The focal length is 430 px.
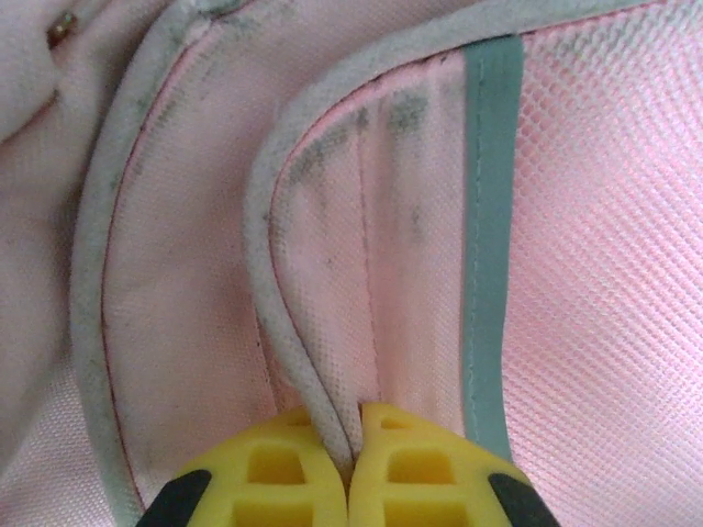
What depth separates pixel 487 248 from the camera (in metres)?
0.09

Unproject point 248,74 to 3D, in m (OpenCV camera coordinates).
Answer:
(-0.017, -0.035, 0.079)

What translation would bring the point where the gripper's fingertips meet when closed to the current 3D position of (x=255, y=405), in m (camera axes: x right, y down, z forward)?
(-0.021, -0.003, 0.003)

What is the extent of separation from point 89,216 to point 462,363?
3.31 inches

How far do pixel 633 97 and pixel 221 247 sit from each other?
0.09 m

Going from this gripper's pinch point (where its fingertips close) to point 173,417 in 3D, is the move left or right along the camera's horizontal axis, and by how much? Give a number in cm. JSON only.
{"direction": "left", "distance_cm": 3.8}

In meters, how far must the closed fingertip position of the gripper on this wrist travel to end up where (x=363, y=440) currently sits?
0.02

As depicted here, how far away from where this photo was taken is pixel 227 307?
91 mm

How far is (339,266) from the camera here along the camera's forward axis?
84 mm

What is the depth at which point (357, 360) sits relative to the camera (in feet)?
0.29

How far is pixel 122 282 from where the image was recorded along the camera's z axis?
83 mm

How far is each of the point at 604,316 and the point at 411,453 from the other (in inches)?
2.44

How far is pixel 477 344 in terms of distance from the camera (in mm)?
101

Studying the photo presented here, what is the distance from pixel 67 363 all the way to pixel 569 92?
0.383ft

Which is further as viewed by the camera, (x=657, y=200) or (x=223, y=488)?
(x=657, y=200)

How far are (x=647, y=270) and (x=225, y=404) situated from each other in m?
0.10

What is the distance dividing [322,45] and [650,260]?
0.09 m

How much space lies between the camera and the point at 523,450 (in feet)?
0.37

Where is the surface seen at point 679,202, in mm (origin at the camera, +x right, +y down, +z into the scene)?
(72, -14, 92)

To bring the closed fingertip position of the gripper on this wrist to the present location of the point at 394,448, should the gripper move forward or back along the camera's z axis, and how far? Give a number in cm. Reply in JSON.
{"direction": "back", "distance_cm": 2.2}

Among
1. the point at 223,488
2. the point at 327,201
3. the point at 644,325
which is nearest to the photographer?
the point at 223,488

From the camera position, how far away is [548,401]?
0.359 feet

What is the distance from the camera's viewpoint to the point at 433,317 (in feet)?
0.32

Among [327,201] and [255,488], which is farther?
[327,201]

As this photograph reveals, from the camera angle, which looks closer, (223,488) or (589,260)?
(223,488)

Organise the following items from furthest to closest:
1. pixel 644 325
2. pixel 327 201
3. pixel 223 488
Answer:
1. pixel 644 325
2. pixel 327 201
3. pixel 223 488

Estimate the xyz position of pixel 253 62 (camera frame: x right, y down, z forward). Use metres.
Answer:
(-0.017, -0.037, 0.078)
